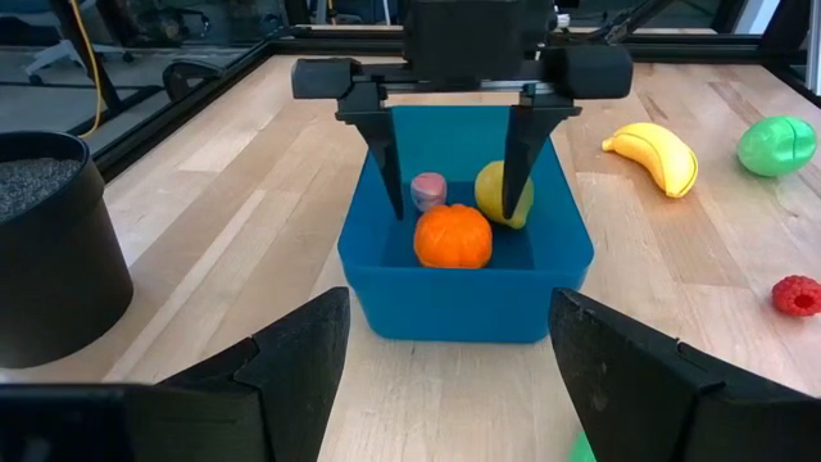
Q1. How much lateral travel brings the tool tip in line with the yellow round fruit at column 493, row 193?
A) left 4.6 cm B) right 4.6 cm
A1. B)

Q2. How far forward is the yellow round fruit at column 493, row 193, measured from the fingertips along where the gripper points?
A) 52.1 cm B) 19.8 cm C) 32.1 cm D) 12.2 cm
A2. B)

